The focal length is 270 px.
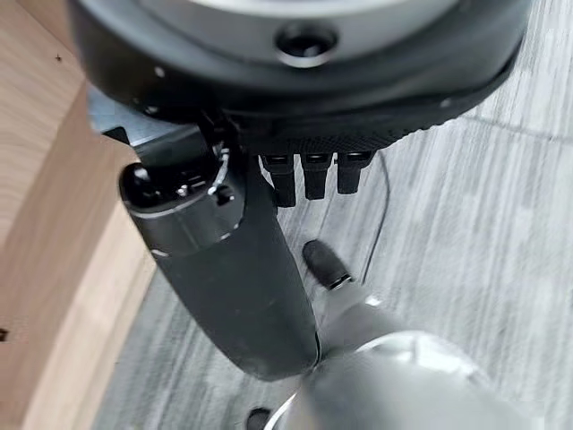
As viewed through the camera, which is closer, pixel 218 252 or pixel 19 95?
pixel 218 252

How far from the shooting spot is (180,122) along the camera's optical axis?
6.0cm

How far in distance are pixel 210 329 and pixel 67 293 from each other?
1.415 feet

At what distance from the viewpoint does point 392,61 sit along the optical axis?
0.05 metres

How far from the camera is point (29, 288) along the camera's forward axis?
0.41 metres

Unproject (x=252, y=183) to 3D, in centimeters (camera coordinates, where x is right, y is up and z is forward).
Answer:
(-0.9, 1.1, 7.5)

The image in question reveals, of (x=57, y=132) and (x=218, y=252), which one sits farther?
(x=57, y=132)

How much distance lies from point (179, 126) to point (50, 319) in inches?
19.39

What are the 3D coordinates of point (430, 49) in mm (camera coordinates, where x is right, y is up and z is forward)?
(24, 29, 45)

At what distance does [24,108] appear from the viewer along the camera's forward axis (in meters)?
0.41

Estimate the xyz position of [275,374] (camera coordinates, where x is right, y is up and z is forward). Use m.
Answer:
(-0.005, -0.064, 0.116)

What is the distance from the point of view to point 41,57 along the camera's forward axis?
413 millimetres

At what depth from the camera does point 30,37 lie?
0.39 metres

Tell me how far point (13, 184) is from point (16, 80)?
155 millimetres

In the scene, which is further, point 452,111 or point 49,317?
point 49,317

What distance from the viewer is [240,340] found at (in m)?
0.10

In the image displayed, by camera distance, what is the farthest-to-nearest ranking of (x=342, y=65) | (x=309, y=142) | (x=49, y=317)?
(x=49, y=317) > (x=309, y=142) > (x=342, y=65)

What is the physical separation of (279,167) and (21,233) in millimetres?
527

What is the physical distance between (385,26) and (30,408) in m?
0.58

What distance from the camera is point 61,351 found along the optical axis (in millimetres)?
387

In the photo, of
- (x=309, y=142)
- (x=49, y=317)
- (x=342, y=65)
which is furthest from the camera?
(x=49, y=317)

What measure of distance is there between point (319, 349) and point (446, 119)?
0.10 metres

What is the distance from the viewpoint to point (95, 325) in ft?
1.28
